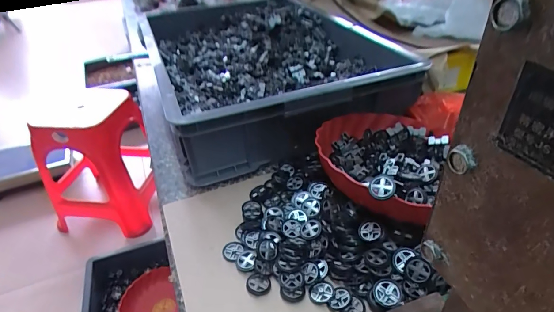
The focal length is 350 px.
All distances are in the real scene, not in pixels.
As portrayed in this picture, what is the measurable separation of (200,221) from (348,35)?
0.436 meters

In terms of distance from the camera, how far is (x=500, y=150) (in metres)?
0.123

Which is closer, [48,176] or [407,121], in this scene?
[407,121]

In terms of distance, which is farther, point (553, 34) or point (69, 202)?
point (69, 202)

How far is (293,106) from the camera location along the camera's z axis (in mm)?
489

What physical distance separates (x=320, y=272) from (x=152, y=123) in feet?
1.494

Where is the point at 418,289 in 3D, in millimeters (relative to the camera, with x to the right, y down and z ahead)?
(145, 137, 357)

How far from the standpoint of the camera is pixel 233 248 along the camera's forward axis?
42.8 centimetres

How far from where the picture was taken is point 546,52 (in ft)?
0.328

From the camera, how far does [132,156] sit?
165.3 cm

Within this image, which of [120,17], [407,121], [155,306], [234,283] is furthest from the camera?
[120,17]

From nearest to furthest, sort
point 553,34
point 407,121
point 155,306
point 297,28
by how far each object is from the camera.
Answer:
point 553,34 < point 407,121 < point 297,28 < point 155,306

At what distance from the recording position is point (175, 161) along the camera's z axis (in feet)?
1.911

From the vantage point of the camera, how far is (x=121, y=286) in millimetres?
1122

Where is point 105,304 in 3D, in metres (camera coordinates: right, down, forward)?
(-0.533, 0.463, 1.084)

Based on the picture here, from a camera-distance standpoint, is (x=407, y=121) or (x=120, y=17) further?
(x=120, y=17)

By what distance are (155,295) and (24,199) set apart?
2.783 ft

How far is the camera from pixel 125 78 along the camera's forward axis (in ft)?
7.640

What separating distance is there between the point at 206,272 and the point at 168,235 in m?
0.083

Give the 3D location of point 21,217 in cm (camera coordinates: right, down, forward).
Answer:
(-108.2, 25.9, 147.6)

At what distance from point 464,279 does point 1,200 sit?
1872 millimetres

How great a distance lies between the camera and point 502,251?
0.133 metres

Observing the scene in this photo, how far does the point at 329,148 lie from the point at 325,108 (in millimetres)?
69
